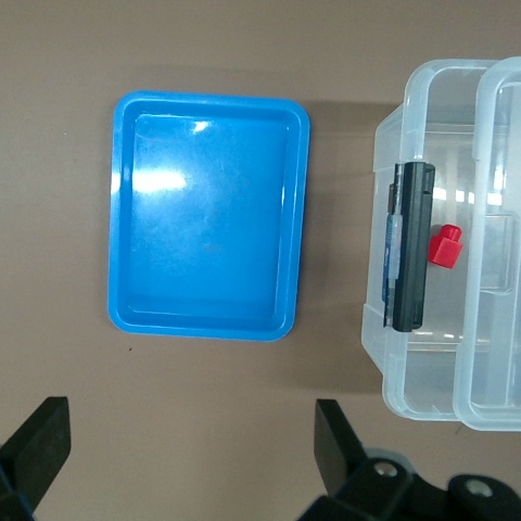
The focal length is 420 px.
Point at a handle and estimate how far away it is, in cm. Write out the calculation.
Pixel: (415, 248)
Opposite edges: (400, 331), (414, 161)
Size in the image = √((414 - 400)² + (331 - 161)²) = 171 px
Actual size ≈ 17.7 cm
Depth = focal length · actual size / size in the image = 420 · 17.7 / 171 = 43.5 cm
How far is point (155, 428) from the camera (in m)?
0.644
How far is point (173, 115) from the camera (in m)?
0.584
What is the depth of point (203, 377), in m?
0.633
